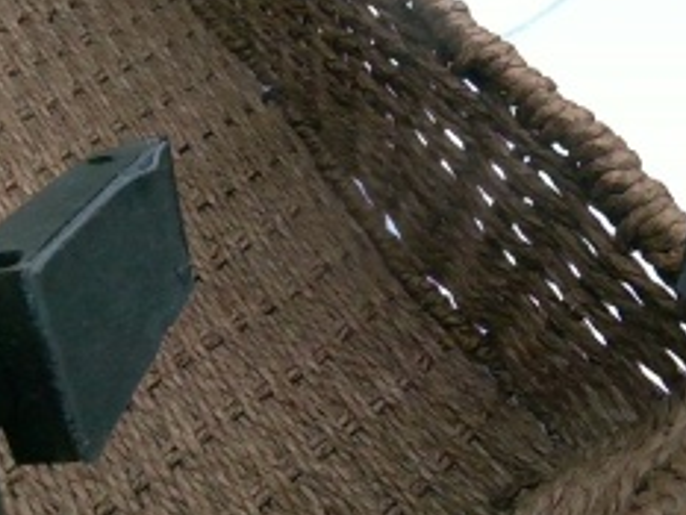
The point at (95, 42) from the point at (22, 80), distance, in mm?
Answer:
34 mm
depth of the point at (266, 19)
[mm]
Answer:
231 mm
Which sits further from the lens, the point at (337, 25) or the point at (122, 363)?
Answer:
the point at (337, 25)
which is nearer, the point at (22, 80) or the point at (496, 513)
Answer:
the point at (496, 513)
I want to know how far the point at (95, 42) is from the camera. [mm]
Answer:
284 mm
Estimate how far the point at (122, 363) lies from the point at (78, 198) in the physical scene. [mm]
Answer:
22 mm
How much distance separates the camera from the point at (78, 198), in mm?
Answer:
81 mm
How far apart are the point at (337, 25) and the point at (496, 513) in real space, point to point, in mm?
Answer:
156 mm
